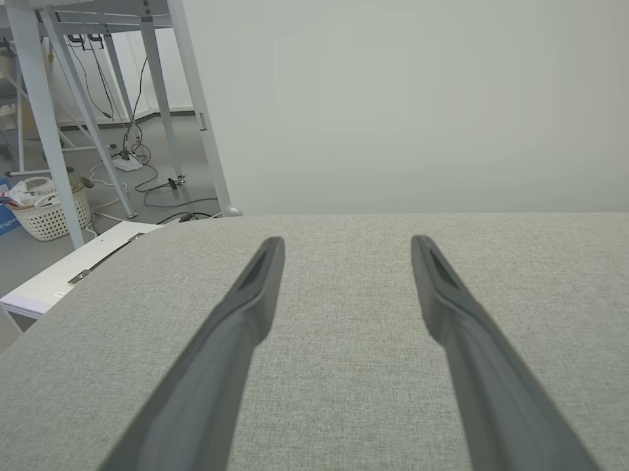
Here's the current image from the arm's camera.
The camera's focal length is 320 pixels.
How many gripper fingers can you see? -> There are two gripper fingers in view.
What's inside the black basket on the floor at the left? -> The basket is white, not black, and it has some white items and cables or similar clutter in it.
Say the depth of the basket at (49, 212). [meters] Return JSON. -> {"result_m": 1.204}
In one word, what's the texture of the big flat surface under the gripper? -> Woven
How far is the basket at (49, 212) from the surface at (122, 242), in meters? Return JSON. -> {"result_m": 0.635}
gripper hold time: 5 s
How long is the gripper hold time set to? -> The gripper hold time is set to 5 s.
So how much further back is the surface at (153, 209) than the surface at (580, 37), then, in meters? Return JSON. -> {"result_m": 0.969}
